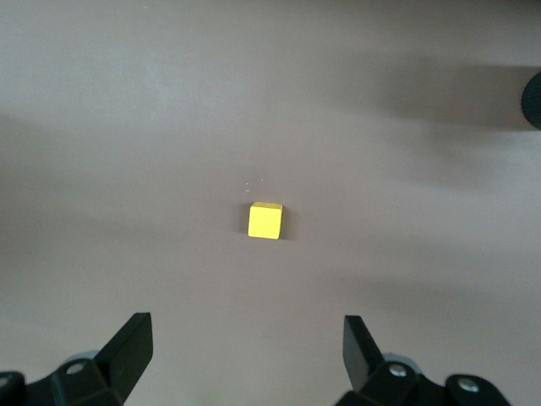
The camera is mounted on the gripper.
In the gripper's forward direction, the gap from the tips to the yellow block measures 14 inches.
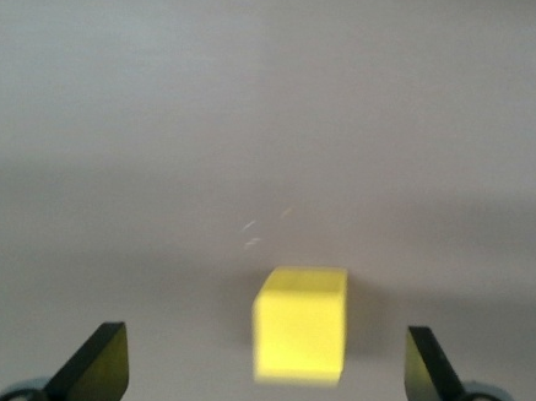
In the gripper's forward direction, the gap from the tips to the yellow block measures 4 inches.
